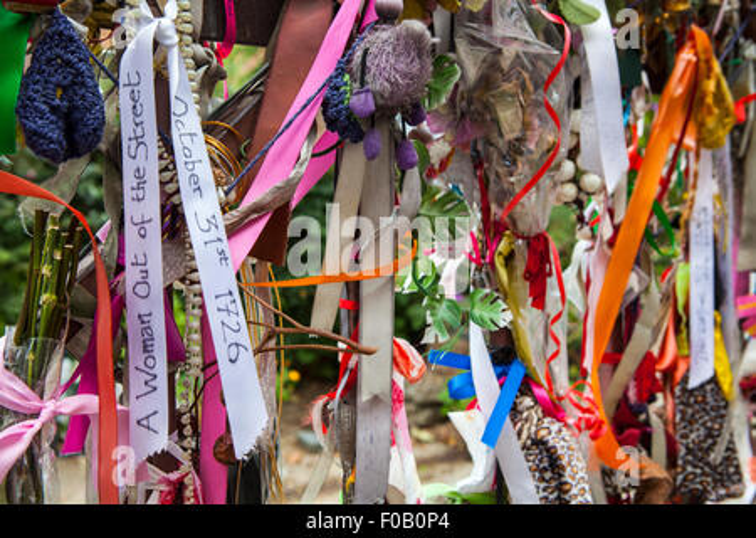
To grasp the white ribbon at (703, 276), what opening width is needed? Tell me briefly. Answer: The white ribbon at (703, 276) is roughly 1.9 centimetres across.
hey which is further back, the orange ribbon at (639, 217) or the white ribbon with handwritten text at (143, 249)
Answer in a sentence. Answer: Comparing the orange ribbon at (639, 217) with the white ribbon with handwritten text at (143, 249), the object at greater depth is the orange ribbon.
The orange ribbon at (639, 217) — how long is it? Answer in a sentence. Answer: The maximum extent of the orange ribbon at (639, 217) is roughly 32.6 centimetres.
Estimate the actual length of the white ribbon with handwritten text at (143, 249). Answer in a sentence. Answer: Measured end to end, the white ribbon with handwritten text at (143, 249) is approximately 22.8 centimetres.
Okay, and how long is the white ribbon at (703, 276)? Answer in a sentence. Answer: The physical length of the white ribbon at (703, 276) comes to roughly 20.6 centimetres.
